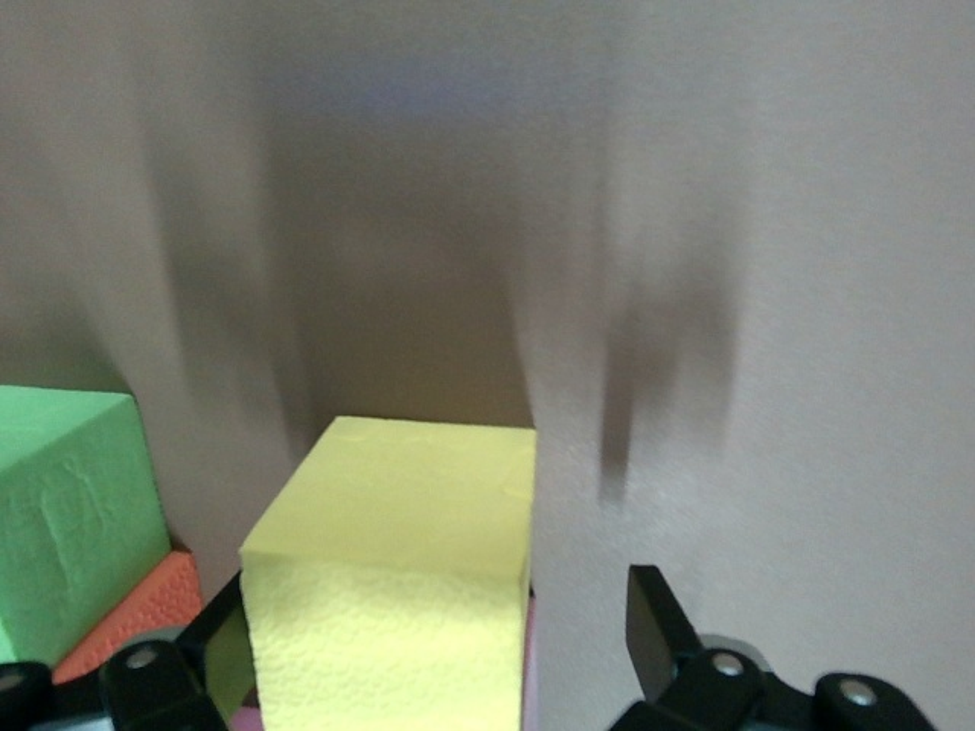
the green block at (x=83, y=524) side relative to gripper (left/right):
left
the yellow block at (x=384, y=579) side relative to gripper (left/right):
left
